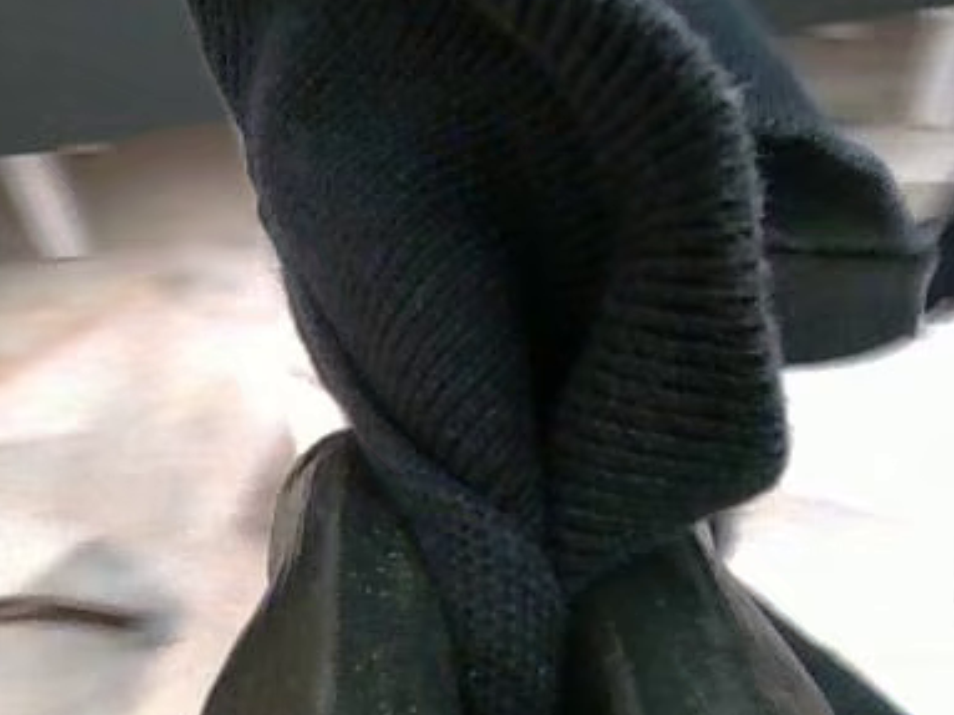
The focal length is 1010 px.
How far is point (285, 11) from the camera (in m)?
0.070
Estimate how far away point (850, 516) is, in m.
0.902
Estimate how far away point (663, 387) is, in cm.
6.1
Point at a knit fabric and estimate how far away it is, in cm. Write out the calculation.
Location: (504, 158)
Opposite edges: (341, 401), (763, 281)
Size in the image = √((763 − 341)² + (401 − 281)²) = 439 px
Real size ≈ 2.9 cm
Depth = focal length × real size ÷ size in the image = 1010 × 2.9 ÷ 439 = 6.7 cm
